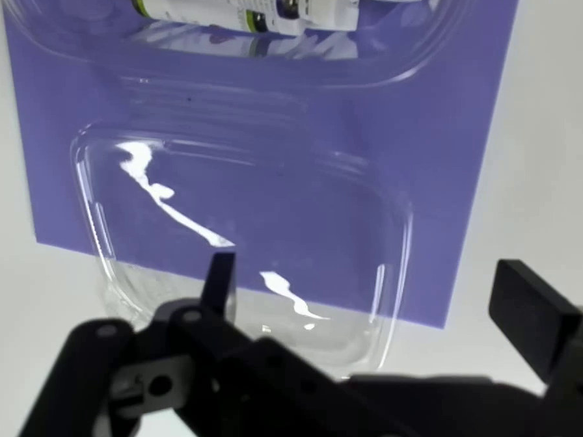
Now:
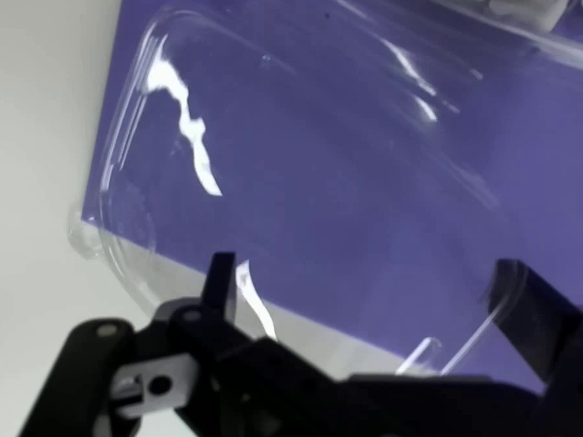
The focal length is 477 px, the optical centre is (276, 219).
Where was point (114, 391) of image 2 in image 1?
on the gripper
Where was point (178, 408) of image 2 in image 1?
on the gripper
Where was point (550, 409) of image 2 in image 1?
on the gripper
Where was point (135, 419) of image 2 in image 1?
on the gripper
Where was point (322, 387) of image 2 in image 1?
on the gripper
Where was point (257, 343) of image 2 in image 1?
on the gripper
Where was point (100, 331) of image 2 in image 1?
on the gripper
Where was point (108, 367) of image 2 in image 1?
on the gripper
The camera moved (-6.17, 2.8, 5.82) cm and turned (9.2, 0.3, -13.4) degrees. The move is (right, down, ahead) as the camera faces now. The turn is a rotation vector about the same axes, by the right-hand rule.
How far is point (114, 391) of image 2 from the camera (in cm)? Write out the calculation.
In image 1: it moves with the camera, so can't triangulate
Depth by eye: about 9.7 cm
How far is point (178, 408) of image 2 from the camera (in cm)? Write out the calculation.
In image 1: it moves with the camera, so can't triangulate
Depth by eye: about 11.7 cm
